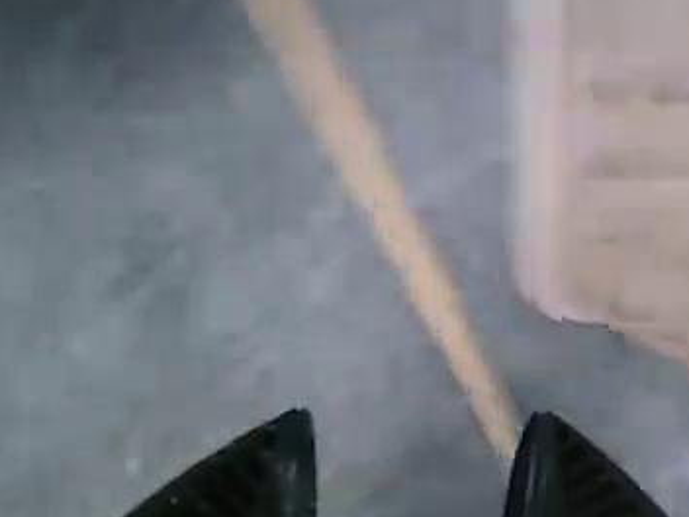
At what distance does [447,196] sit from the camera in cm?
23.1

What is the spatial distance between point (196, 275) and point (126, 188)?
26mm

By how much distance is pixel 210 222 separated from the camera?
0.707 feet

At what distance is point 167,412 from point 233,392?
17 mm

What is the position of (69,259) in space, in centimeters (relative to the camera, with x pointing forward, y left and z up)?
(20.8, 6.4, 0.0)

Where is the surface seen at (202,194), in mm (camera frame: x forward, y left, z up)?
(214, 34, 15)

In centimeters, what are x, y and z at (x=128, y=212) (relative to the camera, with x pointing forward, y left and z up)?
(21.0, 5.1, 1.1)

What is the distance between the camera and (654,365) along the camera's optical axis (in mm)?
256

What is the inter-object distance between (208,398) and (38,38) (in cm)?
9.2

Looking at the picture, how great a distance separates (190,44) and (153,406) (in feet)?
0.285

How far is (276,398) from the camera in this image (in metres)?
0.225

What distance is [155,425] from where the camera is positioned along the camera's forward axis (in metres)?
0.218

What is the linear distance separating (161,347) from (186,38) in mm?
73

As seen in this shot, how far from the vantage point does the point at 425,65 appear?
22.4cm

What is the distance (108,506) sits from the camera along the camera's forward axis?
0.718 feet

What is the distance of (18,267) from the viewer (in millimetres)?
206

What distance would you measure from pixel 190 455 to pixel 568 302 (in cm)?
10.3

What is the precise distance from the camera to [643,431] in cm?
25.9
